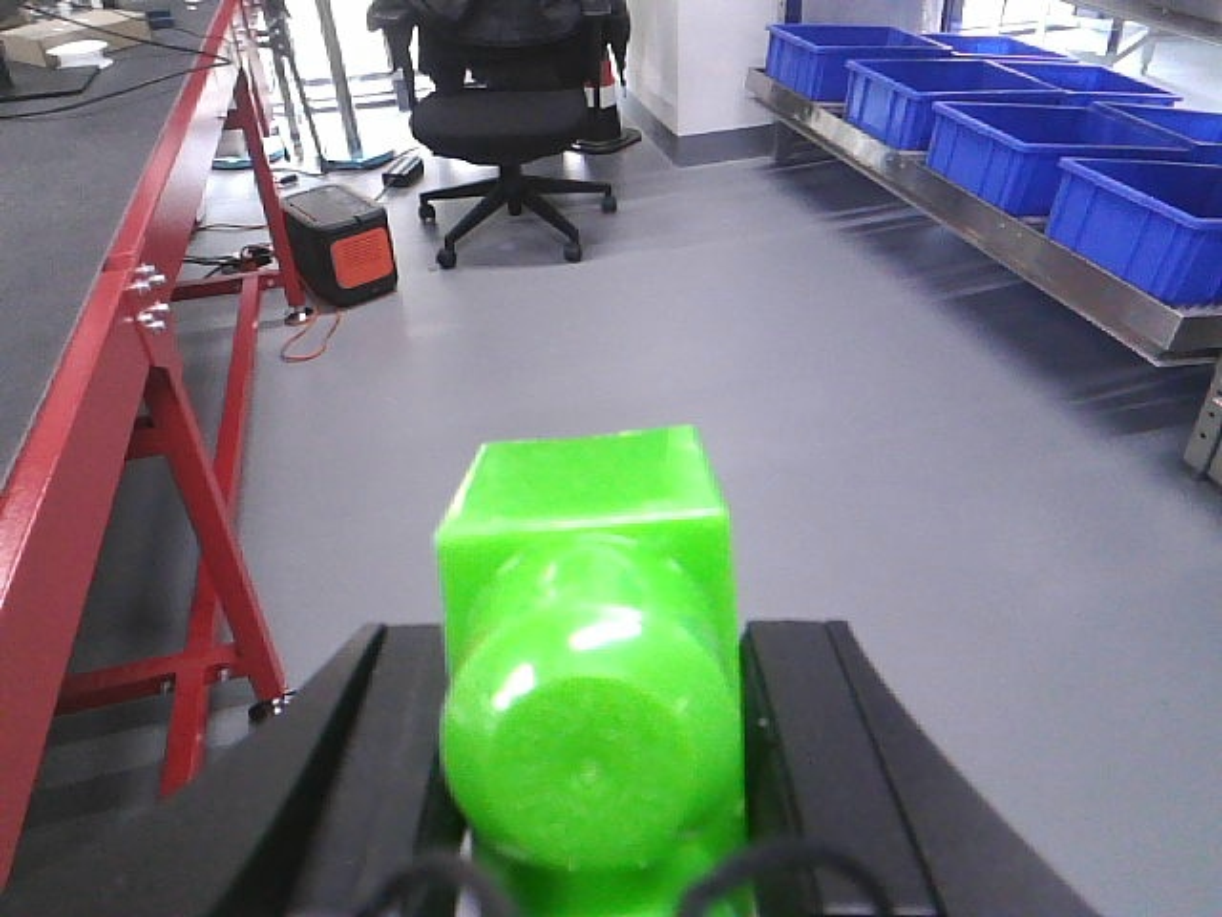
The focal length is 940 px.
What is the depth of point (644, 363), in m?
2.355
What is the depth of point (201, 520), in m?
1.076
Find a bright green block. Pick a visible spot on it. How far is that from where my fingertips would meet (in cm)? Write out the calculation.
Where the fingertips would meet: pixel (585, 650), depth ≈ 12.0 cm
Bright green block: pixel (592, 725), depth ≈ 8.3 cm
Ahead = object depth − fingertip depth = 8.3 − 12.0 = -3.7 cm
Right of the fingertips ≈ 0.1 cm
Down from the fingertips ≈ -0.3 cm
Distance = √(ahead² + right² + down²) = √((-3.7)² + 0.1² + (-0.3)²) = 3.7 cm
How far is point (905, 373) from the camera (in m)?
2.235
